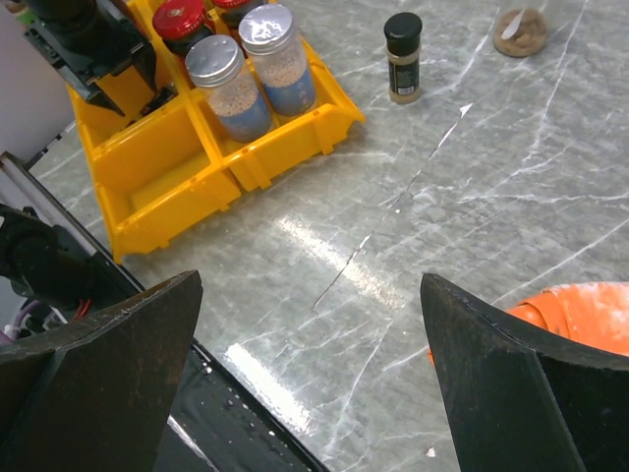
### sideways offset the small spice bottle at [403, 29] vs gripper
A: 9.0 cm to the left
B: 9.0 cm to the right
B

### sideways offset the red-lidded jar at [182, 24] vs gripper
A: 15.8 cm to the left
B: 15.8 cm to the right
A

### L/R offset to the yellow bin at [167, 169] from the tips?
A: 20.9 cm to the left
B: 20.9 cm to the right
A

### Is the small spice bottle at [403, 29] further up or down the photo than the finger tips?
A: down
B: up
B

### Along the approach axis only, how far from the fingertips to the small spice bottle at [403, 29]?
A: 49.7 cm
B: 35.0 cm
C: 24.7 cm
B

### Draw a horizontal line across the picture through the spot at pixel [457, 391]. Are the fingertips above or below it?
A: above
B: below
A

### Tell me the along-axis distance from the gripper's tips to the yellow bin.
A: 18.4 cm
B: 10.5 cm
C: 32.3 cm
C

